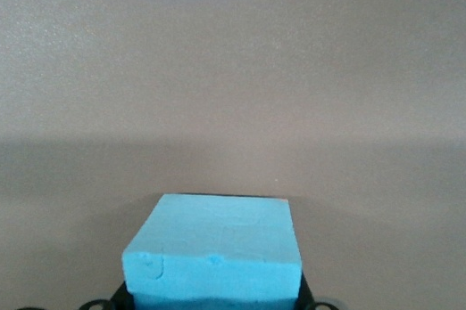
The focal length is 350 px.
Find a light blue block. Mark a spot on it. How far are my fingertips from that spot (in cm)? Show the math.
Where the fingertips would meet: at (219, 286), depth ≈ 16.4 cm
Light blue block: at (213, 263), depth ≈ 11.0 cm
Forward = object depth − fingertip depth = 11.0 − 16.4 = -5.4 cm
Right of the fingertips ≈ 0.2 cm
Down from the fingertips ≈ -2.8 cm
Distance = √(forward² + right² + down²) = √((-5.4)² + 0.2² + (-2.8)²) = 6.1 cm
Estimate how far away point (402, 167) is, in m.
0.180
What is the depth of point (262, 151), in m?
0.175
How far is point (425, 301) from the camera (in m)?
0.193
